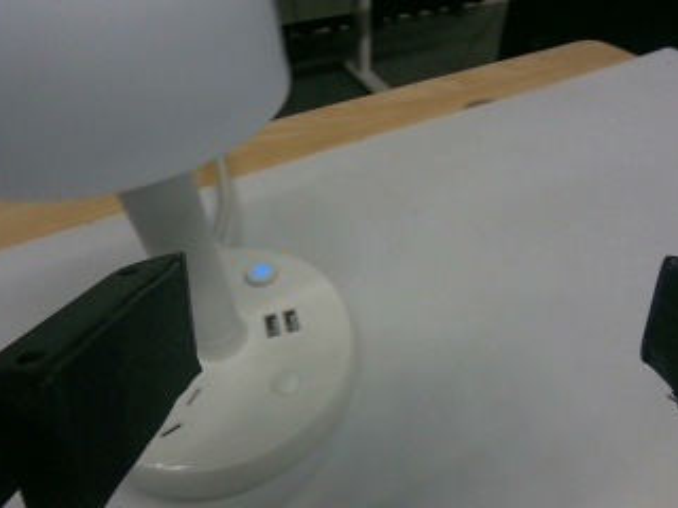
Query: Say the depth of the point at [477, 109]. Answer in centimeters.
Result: 39.1cm
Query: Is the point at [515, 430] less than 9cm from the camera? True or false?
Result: false
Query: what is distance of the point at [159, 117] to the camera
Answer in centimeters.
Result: 9.6cm
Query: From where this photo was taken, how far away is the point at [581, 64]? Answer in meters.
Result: 0.482m
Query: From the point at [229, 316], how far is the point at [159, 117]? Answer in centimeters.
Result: 10.8cm
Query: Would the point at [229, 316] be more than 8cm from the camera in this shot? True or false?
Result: true
